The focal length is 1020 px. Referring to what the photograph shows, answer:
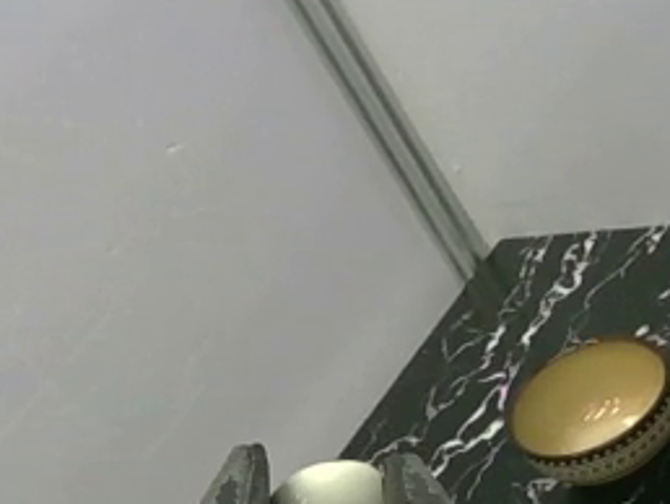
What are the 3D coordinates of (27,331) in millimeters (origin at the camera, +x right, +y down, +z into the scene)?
(-220, 57, 727)

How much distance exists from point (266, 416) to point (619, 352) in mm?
317

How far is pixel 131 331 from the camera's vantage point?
780mm

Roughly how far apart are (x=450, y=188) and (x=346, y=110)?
133 mm

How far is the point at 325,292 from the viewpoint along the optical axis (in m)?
0.90

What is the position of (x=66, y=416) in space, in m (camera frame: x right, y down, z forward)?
(-0.198, 0.122, 0.742)

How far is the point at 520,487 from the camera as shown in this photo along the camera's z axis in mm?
697

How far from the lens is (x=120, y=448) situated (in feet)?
2.52

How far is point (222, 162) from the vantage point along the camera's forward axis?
2.763ft

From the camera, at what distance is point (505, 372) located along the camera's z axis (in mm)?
818

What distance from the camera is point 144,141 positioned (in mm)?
796

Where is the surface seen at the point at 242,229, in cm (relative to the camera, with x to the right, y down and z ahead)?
(-7.7, -1.7, 85.2)

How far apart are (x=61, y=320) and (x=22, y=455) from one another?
0.10m

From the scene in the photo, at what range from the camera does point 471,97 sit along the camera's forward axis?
89.8cm

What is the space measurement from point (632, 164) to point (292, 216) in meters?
0.29

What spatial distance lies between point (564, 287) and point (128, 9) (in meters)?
0.42

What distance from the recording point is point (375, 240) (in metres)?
0.94

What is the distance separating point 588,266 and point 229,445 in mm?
343
